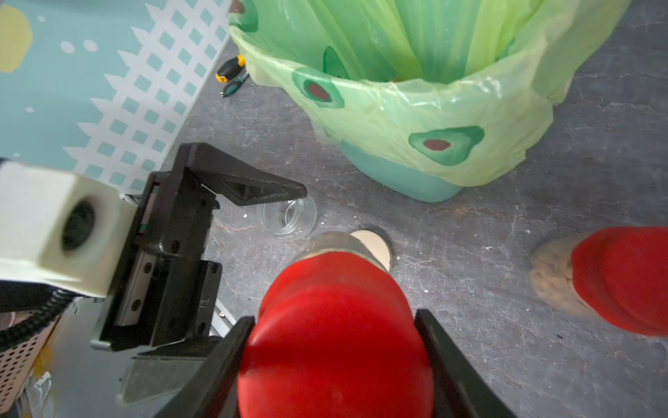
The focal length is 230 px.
What's the camera's distance to the empty jar at pixel (287,217)? No need to be exact.
17 inches

how far away is point (69,350) from the camera in this shot
No need to be exact.
23 inches

How much distance separates the camera from the red lid at pixel (335,326)? No need to be exact.
3 inches

